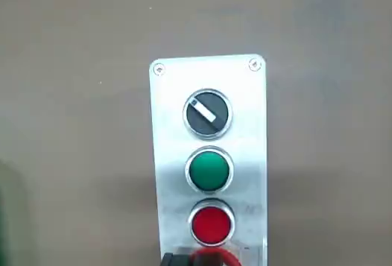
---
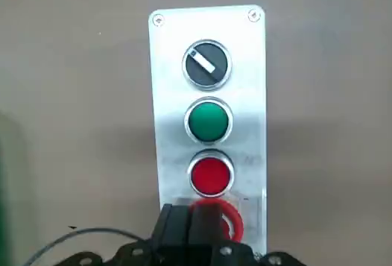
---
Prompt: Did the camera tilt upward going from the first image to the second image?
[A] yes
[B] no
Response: [B] no

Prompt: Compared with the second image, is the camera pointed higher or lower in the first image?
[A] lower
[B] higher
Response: [B] higher

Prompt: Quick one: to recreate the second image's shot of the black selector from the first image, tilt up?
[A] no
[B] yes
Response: [A] no

